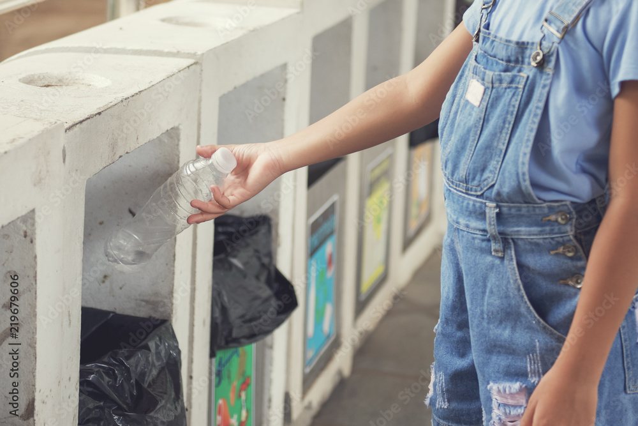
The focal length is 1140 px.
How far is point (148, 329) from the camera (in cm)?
179.0
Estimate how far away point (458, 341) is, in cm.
160.5
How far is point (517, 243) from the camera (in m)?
1.476
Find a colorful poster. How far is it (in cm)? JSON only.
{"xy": [320, 281], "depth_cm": 274.8}
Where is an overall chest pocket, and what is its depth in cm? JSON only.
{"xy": [478, 125], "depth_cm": 148.8}
